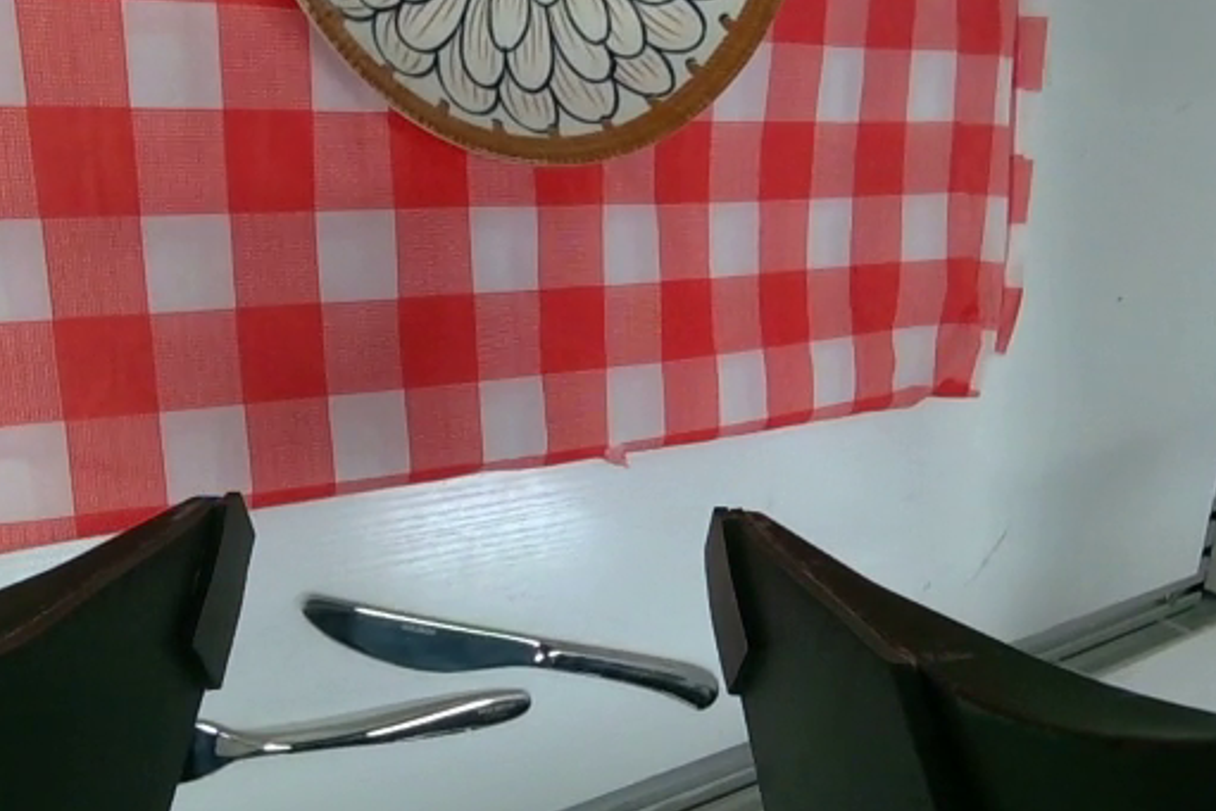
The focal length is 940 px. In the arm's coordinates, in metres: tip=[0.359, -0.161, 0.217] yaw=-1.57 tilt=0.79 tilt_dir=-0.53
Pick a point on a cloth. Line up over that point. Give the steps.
Cloth: at (98, 255)
Where the gripper would land: (235, 352)
Error right in the picture: about -0.041 m
Error up in the picture: about 0.034 m
Picture right, in the arm's axes = (cos(yaw), sin(yaw)) = (cos(-1.57), sin(-1.57)) = (0.001, -1.000)
Picture up, in the arm's axes = (-sin(yaw), cos(yaw)) = (1.000, 0.001)
Move = error right * picture right + error up * picture up = -0.041 * (0.001, -1.000) + 0.034 * (1.000, 0.001) = (0.034, 0.041) m
Target = tip + move = (0.359, -0.161) + (0.034, 0.041) = (0.393, -0.120) m
Distance to move = sqrt(0.034^2 + 0.041^2) = 0.053 m
Already lined up (within 0.02 m)? 0.053 >= 0.02, so no
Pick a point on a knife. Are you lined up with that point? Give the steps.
Knife: at (400, 638)
Where the gripper would land: (235, 352)
Error right in the picture: about 0.062 m
Error up in the picture: about -0.124 m
Picture right, in the arm's axes = (cos(yaw), sin(yaw)) = (cos(-1.57), sin(-1.57)) = (0.001, -1.000)
Picture up, in the arm's axes = (-sin(yaw), cos(yaw)) = (1.000, 0.001)
Move = error right * picture right + error up * picture up = 0.062 * (0.001, -1.000) + (-0.124) * (1.000, 0.001) = (-0.124, -0.062) m
Target = tip + move = (0.359, -0.161) + (-0.124, -0.062) = (0.235, -0.223) m
Distance to move = sqrt((-0.124)^2 + (-0.062)^2) = 0.139 m
Lined up (within 0.02 m)? 0.139 >= 0.02, so no
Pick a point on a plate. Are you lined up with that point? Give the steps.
Plate: at (548, 1)
Where the gripper would land: (235, 352)
Error right in the picture: about 0.114 m
Error up in the picture: about 0.121 m
Picture right, in the arm's axes = (cos(yaw), sin(yaw)) = (cos(-1.57), sin(-1.57)) = (0.001, -1.000)
Picture up, in the arm's axes = (-sin(yaw), cos(yaw)) = (1.000, 0.001)
Move = error right * picture right + error up * picture up = 0.114 * (0.001, -1.000) + 0.121 * (1.000, 0.001) = (0.121, -0.114) m
Target = tip + move = (0.359, -0.161) + (0.121, -0.114) = (0.480, -0.275) m
Distance to move = sqrt(0.121^2 + (-0.114)^2) = 0.166 m
Lined up (within 0.02 m)? 0.166 >= 0.02, so no
